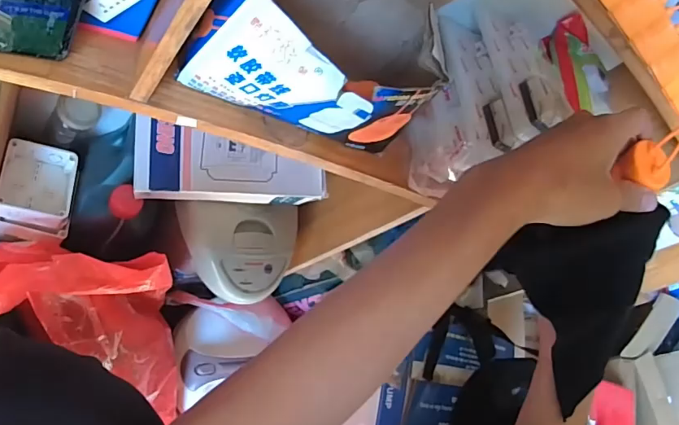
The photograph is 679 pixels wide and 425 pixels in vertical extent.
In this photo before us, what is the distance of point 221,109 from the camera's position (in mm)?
437

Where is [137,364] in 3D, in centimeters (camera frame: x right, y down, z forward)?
(-25.3, 19.6, 58.1)

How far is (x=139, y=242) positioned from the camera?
0.707 metres

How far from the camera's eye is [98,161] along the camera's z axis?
2.257 feet

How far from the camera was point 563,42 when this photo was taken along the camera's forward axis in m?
0.590

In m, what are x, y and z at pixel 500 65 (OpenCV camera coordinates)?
(0.183, -0.158, 0.515)

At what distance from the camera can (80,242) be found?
2.170 ft

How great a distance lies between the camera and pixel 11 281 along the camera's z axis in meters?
0.520

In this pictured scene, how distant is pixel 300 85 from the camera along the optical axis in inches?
15.26

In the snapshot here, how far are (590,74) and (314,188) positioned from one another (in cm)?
40.5

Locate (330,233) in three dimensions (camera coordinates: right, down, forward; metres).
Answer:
(-0.014, 0.032, 0.788)

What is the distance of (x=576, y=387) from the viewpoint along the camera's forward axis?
0.332m

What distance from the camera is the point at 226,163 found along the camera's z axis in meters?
0.586
